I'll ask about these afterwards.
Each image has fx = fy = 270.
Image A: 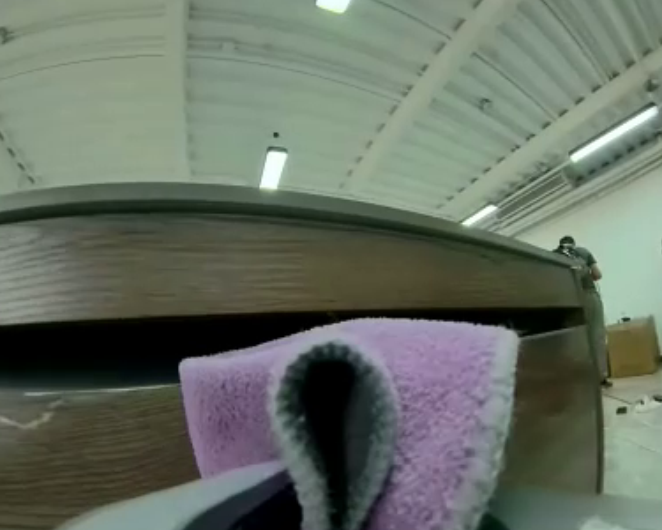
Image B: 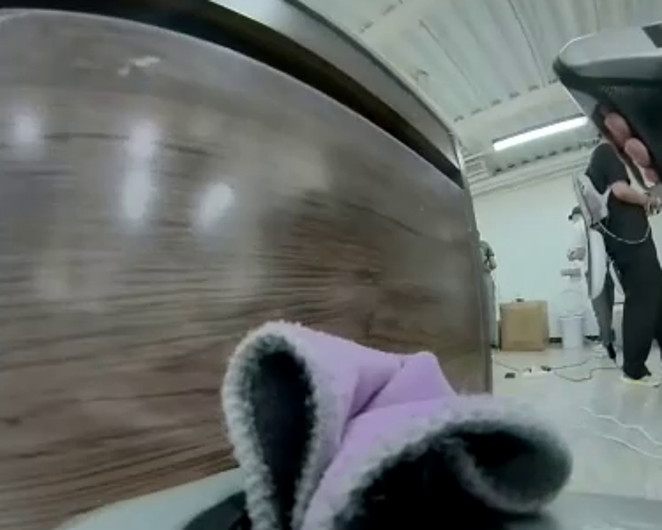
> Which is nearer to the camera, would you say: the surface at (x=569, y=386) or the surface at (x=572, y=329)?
That's the surface at (x=569, y=386).
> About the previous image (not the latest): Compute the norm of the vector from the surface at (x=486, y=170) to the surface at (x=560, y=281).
Best guess: 3.92 m.
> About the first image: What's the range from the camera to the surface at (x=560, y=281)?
It's about 0.26 m away.
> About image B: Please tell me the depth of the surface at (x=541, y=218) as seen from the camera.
3.71 m, roughly.
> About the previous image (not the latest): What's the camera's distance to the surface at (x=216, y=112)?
2.24 m, roughly.
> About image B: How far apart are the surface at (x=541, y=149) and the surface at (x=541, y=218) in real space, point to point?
Close to 1.09 m.
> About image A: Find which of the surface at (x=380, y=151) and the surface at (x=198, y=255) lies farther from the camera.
My answer is the surface at (x=380, y=151).
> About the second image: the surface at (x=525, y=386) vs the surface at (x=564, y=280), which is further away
It would be the surface at (x=564, y=280).
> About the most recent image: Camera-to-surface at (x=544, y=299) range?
I'd estimate 3.52 m.
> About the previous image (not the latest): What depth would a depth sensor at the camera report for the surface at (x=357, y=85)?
Estimated at 2.23 m.
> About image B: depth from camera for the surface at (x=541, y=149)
Depth: 3.56 m.
